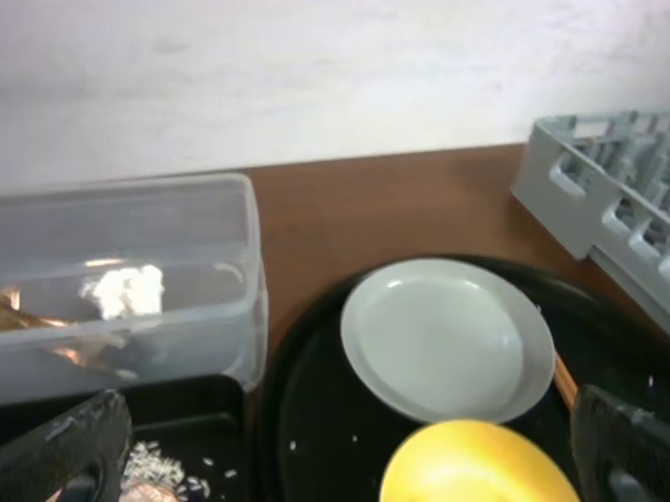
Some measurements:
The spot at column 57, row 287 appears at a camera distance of 46 cm.
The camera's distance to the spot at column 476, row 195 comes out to 61 cm.
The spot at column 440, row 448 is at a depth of 30 cm.
